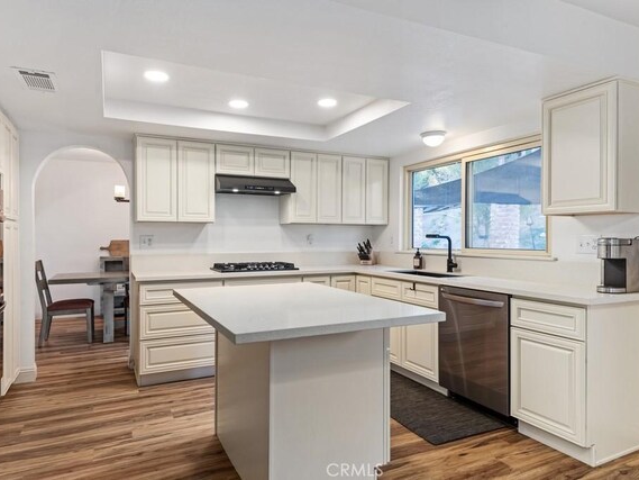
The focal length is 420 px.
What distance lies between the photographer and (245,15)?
1733 millimetres

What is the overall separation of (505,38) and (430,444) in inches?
87.8

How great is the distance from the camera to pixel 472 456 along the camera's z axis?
239 cm

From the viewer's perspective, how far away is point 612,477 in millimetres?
2218

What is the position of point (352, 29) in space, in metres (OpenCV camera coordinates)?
(0.14, -0.93, 1.88)

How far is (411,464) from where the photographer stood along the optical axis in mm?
2307

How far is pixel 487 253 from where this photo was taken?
370cm

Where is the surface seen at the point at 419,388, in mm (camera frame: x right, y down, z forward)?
(811, 1203, 3465)

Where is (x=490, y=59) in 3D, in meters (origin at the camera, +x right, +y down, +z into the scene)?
(0.87, -0.92, 2.18)

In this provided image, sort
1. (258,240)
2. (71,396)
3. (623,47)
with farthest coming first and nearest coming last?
(258,240), (71,396), (623,47)

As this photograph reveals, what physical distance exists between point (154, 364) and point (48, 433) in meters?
0.95

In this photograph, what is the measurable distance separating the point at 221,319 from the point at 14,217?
272cm

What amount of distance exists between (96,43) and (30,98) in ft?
3.89

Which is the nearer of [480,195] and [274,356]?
[274,356]

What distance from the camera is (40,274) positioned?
498 cm

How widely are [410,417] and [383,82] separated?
7.13 ft

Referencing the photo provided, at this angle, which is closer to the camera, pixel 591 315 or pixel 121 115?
pixel 591 315

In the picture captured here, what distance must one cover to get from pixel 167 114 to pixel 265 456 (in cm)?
279

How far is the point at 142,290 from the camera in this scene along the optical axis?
11.4 feet

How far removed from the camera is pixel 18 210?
3.52 meters

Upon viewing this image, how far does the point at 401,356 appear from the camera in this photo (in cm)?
373

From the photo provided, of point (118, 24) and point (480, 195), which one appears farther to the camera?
point (480, 195)

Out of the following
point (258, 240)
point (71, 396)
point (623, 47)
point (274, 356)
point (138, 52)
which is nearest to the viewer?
point (274, 356)
